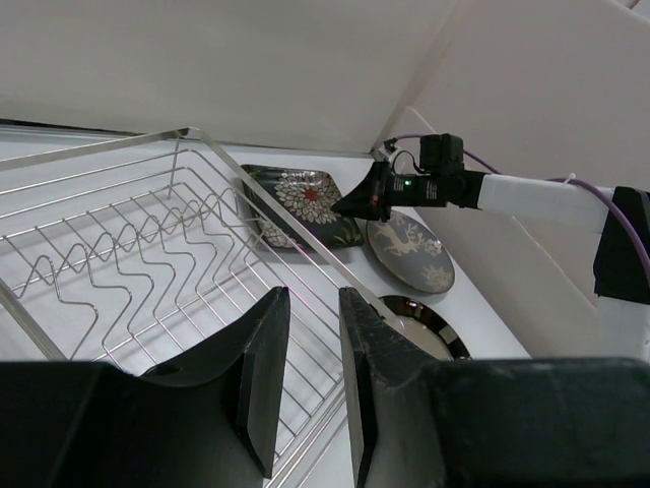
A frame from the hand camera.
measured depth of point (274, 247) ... 0.631 meters
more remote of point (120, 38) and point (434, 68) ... point (434, 68)
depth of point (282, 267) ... 0.609 meters
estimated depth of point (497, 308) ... 0.876 meters
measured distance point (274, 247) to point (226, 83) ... 0.295 meters
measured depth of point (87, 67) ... 0.536 meters
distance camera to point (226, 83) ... 0.672 meters
